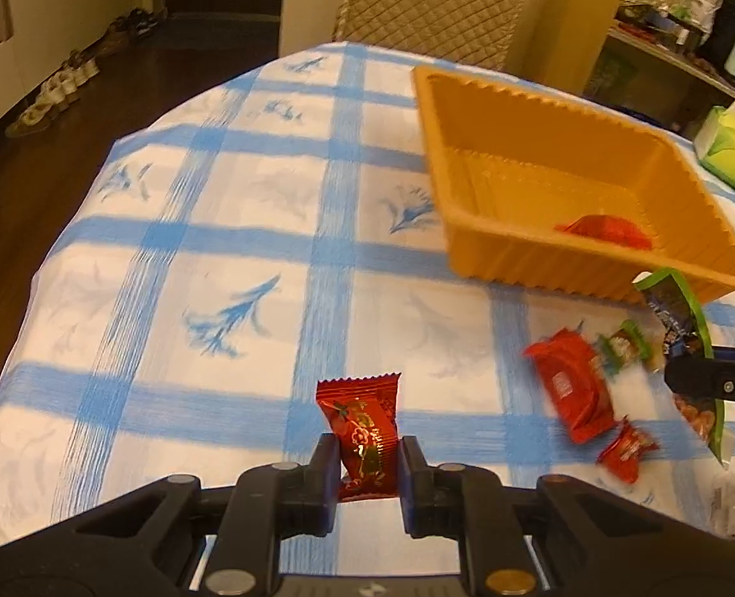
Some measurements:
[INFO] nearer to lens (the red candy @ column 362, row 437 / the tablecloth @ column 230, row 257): red candy
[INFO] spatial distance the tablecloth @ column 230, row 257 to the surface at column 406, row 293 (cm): 11.2
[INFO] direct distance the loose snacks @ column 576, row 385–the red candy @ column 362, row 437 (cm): 15.2
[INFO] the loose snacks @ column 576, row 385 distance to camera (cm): 24.6
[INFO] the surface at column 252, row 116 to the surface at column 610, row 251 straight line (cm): 31.9
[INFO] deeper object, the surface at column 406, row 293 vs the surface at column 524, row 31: surface at column 524, row 31
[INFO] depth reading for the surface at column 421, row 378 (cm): 25.7
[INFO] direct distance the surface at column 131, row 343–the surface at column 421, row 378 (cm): 16.2
